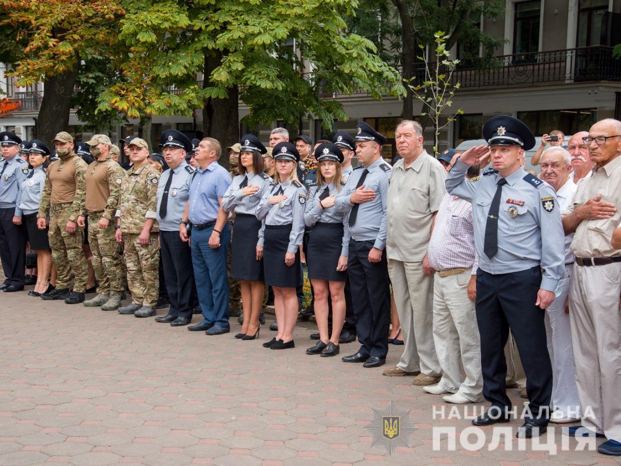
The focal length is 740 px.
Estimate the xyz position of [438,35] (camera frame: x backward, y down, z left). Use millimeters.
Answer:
(-9914, -2651, -1719)

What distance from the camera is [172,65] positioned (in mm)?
14305

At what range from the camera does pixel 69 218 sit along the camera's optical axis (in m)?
10.4

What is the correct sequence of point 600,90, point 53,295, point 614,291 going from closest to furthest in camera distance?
point 614,291, point 53,295, point 600,90

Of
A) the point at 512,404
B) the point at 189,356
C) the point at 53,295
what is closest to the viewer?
the point at 512,404

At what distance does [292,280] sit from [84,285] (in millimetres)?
4185

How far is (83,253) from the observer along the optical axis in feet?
35.2

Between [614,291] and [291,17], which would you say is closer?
[614,291]

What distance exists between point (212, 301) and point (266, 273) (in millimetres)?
1418

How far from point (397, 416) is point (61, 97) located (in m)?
14.5

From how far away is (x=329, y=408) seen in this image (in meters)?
5.98

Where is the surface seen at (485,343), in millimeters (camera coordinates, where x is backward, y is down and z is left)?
(-5672, 846, -1339)

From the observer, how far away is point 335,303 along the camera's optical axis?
7670mm

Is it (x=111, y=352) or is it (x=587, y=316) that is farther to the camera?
(x=111, y=352)

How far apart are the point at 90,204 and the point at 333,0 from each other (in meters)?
6.51

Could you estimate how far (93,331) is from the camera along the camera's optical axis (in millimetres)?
8751

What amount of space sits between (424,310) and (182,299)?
3691 millimetres

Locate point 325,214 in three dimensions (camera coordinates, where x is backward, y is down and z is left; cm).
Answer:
(-756, -19, -15)

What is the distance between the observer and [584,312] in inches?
208

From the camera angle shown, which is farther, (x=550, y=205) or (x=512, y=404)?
(x=512, y=404)

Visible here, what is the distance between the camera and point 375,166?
7.36m

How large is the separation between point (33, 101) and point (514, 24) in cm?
2936

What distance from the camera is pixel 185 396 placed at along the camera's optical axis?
20.5ft
